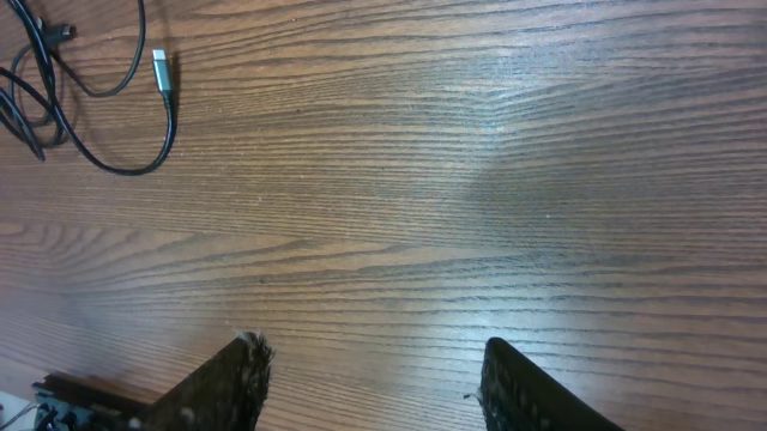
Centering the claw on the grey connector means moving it 6.3 in to the left and 1.7 in up.
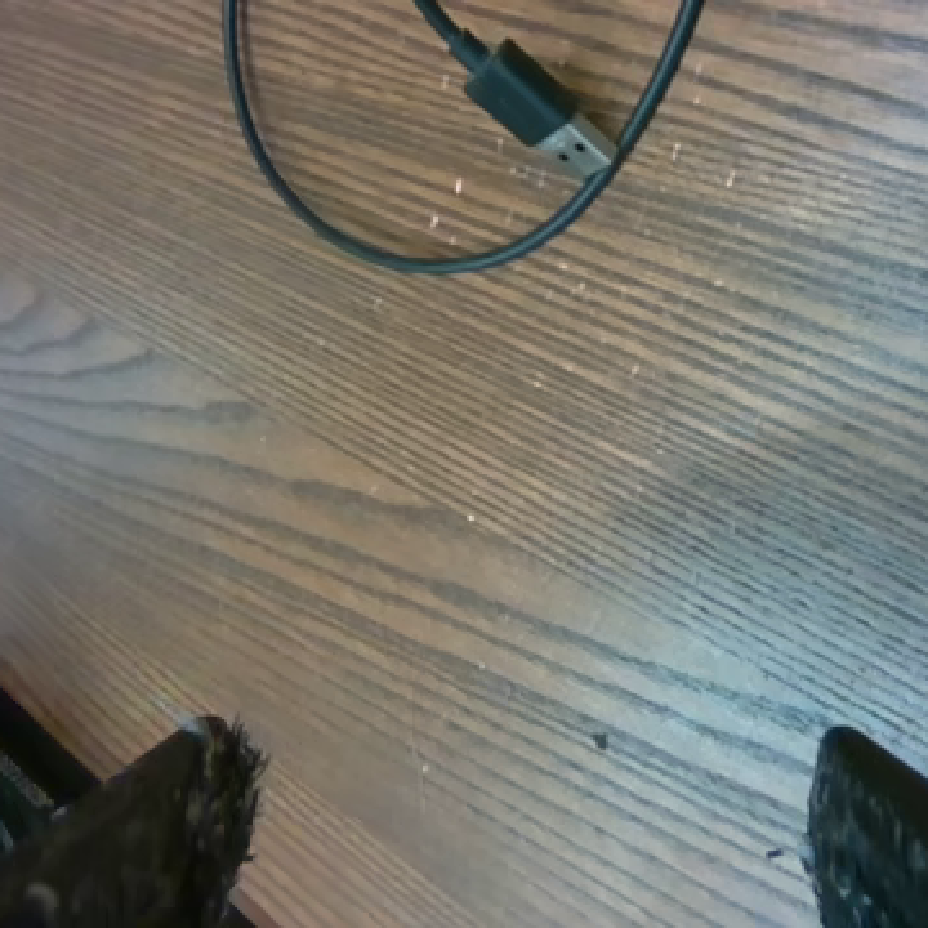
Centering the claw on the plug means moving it 0.2 in to the left and 2.7 in up.
